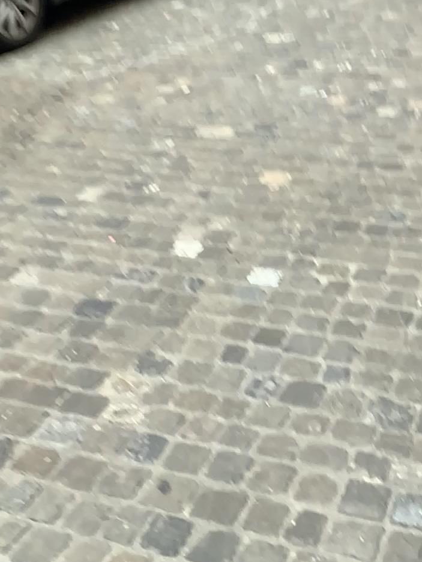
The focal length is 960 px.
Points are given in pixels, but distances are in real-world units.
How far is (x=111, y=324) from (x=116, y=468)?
599mm

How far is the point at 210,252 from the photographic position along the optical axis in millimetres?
3006

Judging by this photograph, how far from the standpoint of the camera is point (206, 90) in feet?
14.9

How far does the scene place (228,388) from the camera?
238 centimetres

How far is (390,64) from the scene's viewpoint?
4682 mm

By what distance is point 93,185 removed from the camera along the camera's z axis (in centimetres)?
356

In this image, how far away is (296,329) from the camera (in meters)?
2.59

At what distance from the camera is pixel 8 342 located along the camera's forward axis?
264 centimetres

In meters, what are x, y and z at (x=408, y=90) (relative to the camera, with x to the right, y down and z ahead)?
(0.91, -0.87, 4.28)

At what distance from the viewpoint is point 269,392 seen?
235 centimetres

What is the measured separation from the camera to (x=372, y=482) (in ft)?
6.72

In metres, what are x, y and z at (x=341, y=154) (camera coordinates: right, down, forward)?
(0.50, -0.49, 3.65)

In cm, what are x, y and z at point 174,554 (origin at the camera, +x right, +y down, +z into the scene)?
(-7, 52, 193)
